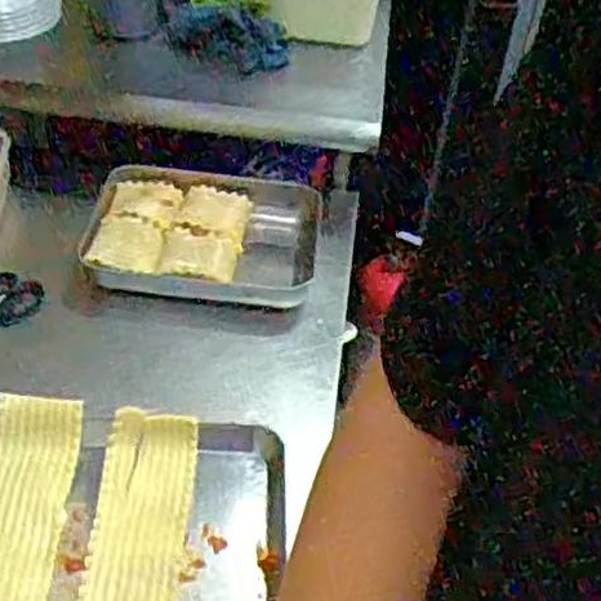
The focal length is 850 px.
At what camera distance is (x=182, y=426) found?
752 millimetres

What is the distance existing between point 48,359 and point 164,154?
1.090 ft

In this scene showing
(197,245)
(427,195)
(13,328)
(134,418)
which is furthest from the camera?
(427,195)

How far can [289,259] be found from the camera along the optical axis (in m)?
1.001

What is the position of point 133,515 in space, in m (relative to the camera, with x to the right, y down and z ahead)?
(-0.140, 0.180, 0.703)

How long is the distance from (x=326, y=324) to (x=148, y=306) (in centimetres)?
18.5

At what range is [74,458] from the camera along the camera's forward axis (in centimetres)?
72.4

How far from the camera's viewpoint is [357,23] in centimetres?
118.3

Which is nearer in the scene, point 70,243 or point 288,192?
point 70,243

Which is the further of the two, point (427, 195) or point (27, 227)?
point (427, 195)

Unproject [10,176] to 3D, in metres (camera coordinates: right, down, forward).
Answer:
(-0.324, -0.139, 0.949)

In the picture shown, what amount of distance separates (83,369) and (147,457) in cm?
14.0

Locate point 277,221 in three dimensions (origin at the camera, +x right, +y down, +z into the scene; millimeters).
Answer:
(-27, -93, 1006)

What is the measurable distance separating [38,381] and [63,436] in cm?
9.6

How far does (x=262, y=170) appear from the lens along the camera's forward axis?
3.321 ft

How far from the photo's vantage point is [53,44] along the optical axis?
1006 millimetres

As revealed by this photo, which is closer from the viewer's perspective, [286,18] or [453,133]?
[453,133]

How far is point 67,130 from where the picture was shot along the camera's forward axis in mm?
1016

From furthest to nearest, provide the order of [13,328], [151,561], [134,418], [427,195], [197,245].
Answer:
1. [427,195]
2. [197,245]
3. [13,328]
4. [134,418]
5. [151,561]

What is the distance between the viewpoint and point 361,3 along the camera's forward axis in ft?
3.761

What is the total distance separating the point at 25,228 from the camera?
89.6 centimetres

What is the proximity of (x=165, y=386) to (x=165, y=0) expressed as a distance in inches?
20.51

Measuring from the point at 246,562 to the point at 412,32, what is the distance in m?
0.622
